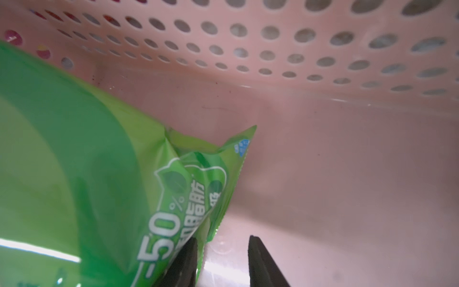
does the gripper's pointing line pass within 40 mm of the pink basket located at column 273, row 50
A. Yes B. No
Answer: B
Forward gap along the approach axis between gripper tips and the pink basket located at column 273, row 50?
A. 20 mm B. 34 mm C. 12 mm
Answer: B
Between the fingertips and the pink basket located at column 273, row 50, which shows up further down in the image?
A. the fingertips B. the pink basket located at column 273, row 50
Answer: A
